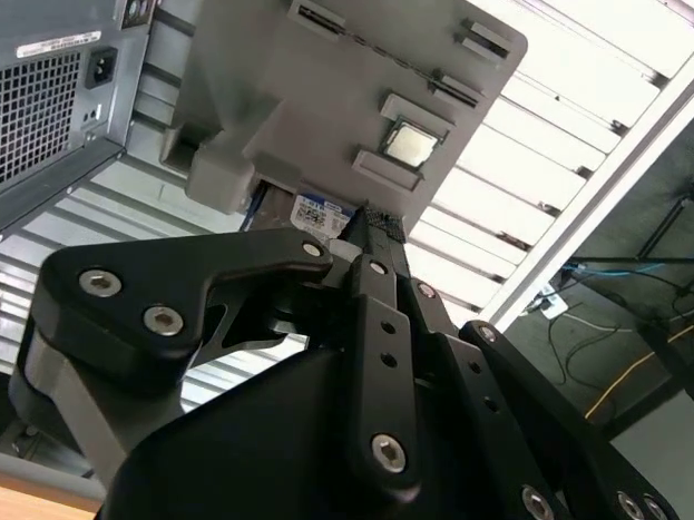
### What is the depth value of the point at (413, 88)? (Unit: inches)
Roughly 13 inches

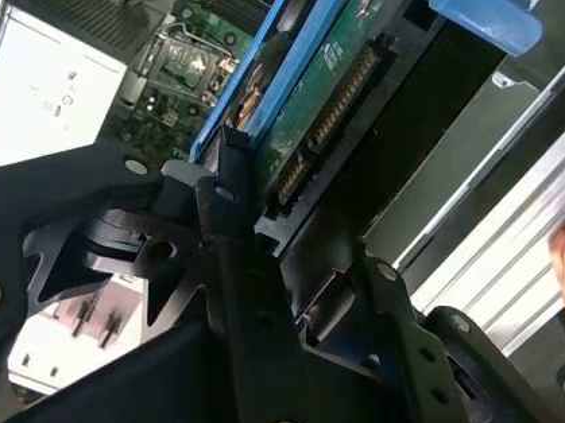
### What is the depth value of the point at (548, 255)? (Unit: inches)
Roughly 24 inches

